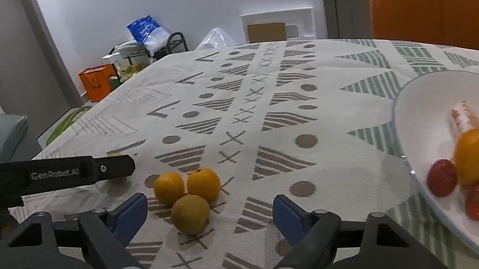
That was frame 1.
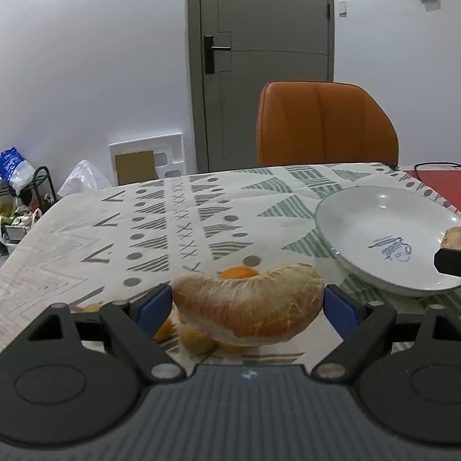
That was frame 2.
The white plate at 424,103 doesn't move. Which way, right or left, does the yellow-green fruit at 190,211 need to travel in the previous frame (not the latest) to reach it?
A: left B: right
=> B: right
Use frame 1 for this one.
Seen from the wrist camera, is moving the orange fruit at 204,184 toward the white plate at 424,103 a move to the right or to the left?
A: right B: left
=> A: right
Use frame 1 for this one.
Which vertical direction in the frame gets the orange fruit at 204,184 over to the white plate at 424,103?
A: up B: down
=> A: up
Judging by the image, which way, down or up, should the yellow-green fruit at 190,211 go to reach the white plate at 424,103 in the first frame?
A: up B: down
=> A: up
